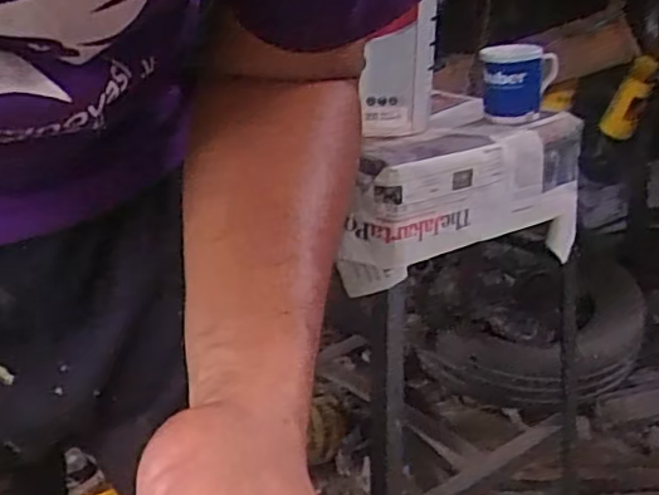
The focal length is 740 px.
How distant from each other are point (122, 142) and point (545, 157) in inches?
22.63

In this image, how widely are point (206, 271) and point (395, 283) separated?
1.540ft

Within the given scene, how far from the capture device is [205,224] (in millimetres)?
355

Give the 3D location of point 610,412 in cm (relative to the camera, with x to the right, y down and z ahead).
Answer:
(54.5, 32.1, 143.6)

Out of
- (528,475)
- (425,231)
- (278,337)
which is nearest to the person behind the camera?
(278,337)

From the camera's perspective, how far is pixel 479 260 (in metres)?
1.520

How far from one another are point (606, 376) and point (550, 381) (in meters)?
0.325

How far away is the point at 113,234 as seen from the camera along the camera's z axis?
49.4 centimetres

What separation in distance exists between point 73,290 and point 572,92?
62.84 inches

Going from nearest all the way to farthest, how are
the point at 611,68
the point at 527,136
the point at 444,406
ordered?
the point at 527,136 → the point at 444,406 → the point at 611,68

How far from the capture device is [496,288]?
1500 mm

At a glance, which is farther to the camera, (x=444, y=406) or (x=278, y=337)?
(x=444, y=406)

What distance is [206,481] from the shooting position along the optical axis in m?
0.223

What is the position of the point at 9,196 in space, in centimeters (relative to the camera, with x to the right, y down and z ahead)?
(-20.0, -3.2, 45.8)

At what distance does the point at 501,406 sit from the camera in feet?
4.911

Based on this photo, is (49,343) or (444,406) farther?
(444,406)

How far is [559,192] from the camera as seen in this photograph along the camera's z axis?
92.7 cm

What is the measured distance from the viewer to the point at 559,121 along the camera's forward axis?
0.917 meters

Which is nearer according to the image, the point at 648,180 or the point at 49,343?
the point at 49,343

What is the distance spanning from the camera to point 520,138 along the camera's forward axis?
851mm

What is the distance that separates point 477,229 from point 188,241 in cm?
51.3

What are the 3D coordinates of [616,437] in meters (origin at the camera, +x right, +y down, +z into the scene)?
(0.577, 0.382, 1.485)

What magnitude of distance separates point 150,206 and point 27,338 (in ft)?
0.394
